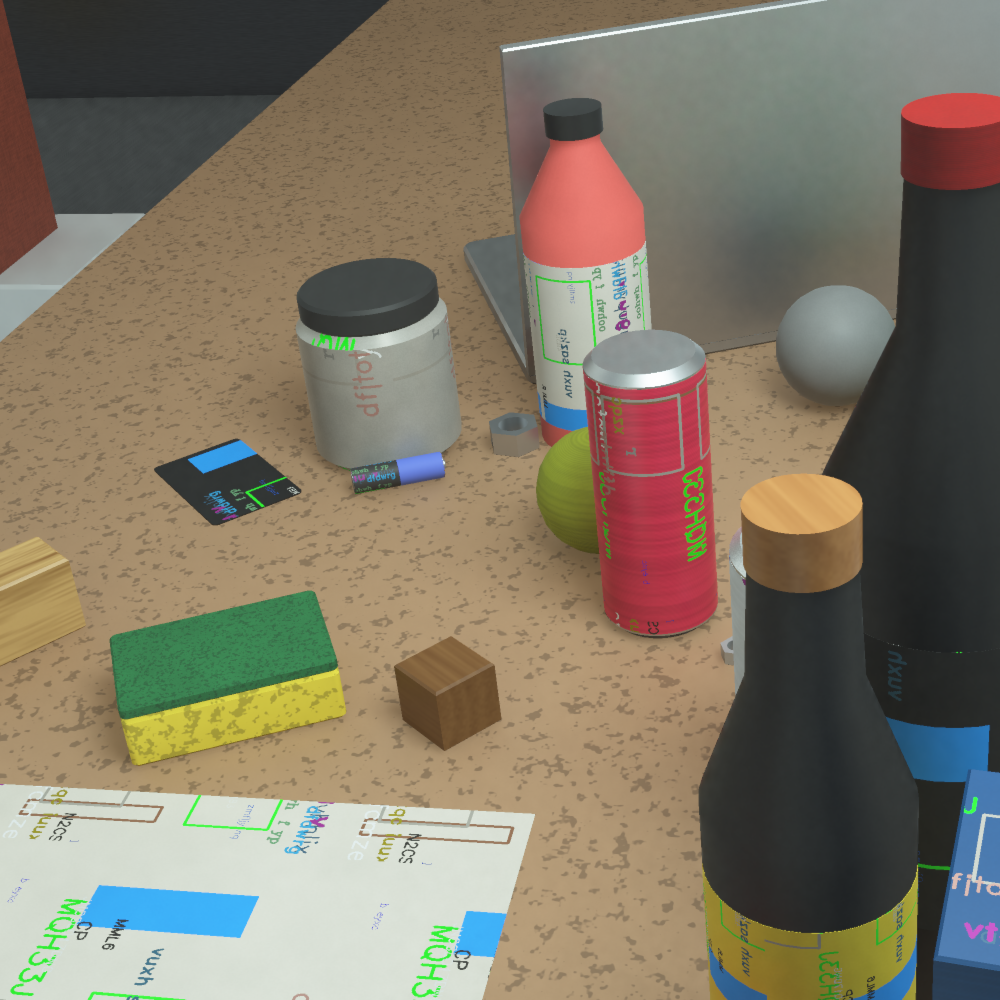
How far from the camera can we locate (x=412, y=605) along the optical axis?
839mm

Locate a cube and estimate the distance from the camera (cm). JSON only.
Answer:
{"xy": [448, 692], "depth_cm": 72.5}

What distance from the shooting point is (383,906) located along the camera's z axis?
658 millimetres

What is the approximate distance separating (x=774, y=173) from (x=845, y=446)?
1.643 ft

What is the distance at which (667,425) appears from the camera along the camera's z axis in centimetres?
73.5

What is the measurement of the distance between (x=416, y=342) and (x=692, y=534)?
0.226 m

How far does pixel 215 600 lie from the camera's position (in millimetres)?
862

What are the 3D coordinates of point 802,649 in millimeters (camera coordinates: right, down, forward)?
(76, 38, 437)

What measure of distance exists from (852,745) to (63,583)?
19.32 inches

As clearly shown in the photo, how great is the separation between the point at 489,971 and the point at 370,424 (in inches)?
15.08

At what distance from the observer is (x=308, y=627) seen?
77.4cm

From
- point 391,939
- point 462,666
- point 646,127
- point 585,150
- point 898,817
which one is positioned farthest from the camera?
point 646,127

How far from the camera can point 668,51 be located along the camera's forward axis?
3.043 feet

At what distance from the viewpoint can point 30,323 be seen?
3.947ft

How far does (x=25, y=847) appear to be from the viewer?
711 millimetres

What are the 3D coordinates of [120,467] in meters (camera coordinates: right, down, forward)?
(-0.218, -0.019, 0.999)

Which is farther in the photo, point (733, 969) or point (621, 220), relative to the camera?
point (621, 220)

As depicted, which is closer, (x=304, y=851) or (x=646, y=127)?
(x=304, y=851)

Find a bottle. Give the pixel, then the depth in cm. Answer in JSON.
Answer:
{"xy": [807, 775], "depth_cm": 44.9}
